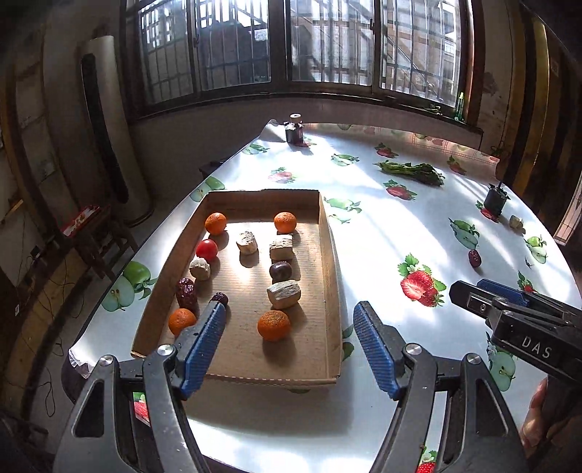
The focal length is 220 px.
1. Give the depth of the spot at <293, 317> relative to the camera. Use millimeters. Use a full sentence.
Measured from the camera, the spot at <293, 317> is 239mm away.
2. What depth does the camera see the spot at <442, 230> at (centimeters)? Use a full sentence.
In camera coordinates, the spot at <442, 230> has a depth of 34.3cm.
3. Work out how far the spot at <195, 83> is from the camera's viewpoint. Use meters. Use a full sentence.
The spot at <195, 83> is at a depth of 1.233m.
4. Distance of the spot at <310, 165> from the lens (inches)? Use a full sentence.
The spot at <310, 165> appears at a camera distance of 21.3in.
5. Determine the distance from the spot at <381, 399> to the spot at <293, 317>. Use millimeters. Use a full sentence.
In the real scene, the spot at <381, 399> and the spot at <293, 317> are separated by 132mm, point to point.
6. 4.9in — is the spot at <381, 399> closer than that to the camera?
no
